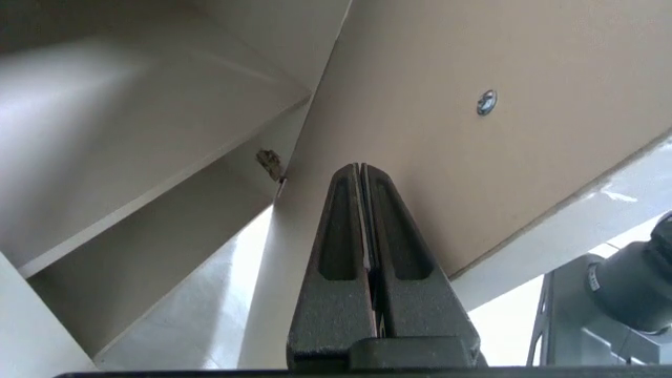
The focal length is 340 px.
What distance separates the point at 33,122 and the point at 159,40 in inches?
7.51

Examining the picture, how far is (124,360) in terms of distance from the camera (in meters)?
0.56

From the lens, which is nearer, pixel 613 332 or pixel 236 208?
pixel 613 332

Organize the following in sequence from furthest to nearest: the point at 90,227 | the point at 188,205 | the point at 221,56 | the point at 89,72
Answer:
the point at 188,205, the point at 221,56, the point at 89,72, the point at 90,227

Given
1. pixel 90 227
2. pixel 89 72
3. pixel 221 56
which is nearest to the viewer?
pixel 90 227

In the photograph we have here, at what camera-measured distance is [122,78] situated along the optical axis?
371mm

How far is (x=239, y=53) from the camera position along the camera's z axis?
47.9 centimetres

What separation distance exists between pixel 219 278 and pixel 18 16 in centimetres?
49.9

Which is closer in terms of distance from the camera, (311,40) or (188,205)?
(311,40)

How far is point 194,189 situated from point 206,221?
6.9 cm

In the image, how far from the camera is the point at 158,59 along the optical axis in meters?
0.41

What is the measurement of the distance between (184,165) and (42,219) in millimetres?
120

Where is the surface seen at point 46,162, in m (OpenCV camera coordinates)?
(-0.242, -0.026, 0.285)

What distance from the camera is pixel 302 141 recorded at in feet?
1.66

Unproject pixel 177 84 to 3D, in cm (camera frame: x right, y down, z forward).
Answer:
(-18.3, -12.7, 39.8)

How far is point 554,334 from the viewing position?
377 mm

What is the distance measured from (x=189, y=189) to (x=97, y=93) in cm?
29.5

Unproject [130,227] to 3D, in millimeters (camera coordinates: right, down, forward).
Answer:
(-326, 54, 543)

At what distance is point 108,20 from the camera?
0.42 m

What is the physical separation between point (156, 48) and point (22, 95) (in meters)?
0.16

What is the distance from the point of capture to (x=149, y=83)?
382 mm

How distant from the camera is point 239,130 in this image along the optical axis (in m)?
0.40

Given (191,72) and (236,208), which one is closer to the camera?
(191,72)
